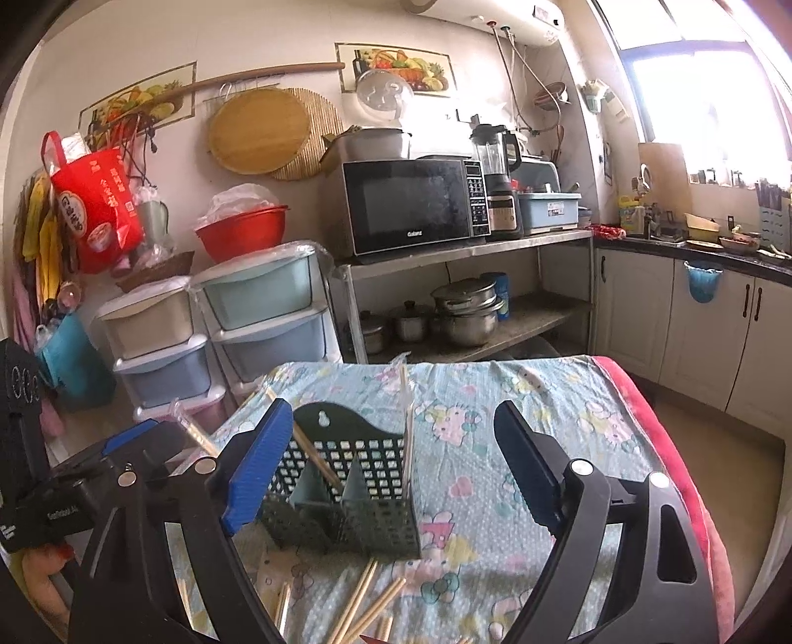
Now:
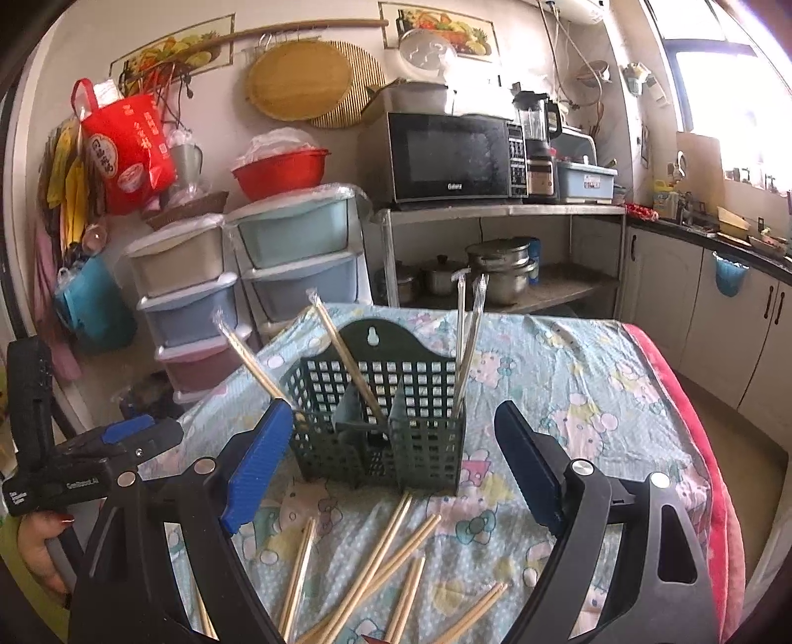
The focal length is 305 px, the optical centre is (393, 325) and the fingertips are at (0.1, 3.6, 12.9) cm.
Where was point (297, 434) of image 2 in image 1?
[264, 510]
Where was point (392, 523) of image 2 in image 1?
[360, 586]
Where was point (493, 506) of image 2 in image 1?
[455, 568]
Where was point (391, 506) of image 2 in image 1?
[358, 570]
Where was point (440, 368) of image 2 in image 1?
[391, 444]
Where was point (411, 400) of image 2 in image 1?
[368, 472]
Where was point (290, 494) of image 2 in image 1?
[264, 561]
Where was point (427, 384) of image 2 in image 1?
[381, 458]
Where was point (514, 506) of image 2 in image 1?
[476, 566]
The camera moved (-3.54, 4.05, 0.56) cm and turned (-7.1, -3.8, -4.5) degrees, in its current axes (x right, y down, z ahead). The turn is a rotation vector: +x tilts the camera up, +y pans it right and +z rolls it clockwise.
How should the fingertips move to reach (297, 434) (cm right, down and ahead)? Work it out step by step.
Same point in image 1: (264, 510)
Lens distortion: too large to triangulate
Estimated depth ≈ 27.6 cm
Right of the camera ≈ -9.4 cm
Down from the camera ≈ 10.7 cm
From the fingertips = (right, down, depth) - fingertips = (-9.4, 10.7, 27.6) - (0.1, 3.6, 12.9) = (-9.5, 7.1, 14.7) cm
Between the fingers? no
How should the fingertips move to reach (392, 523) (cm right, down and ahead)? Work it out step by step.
Same point in image 1: (360, 586)
Lens distortion: too large to triangulate
Estimated depth ≈ 24.0 cm
Right of the camera ≈ 0.0 cm
Down from the camera ≈ 18.3 cm
From the fingertips = (right, down, depth) - fingertips = (0.0, 18.3, 24.0) - (0.1, 3.6, 12.9) = (-0.1, 14.7, 11.1) cm
Between the fingers? no
